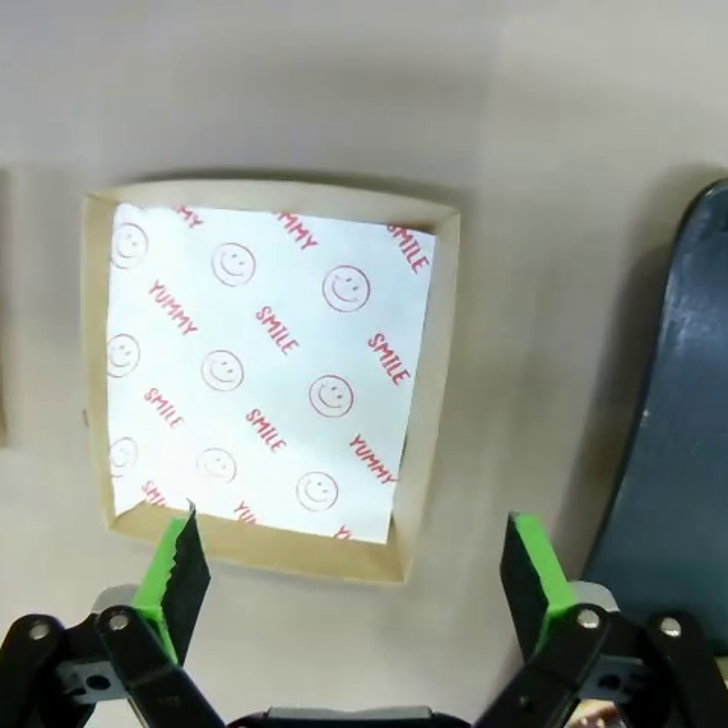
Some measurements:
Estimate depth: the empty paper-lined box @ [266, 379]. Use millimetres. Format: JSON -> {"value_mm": 216}
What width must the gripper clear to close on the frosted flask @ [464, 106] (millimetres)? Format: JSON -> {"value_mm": null}
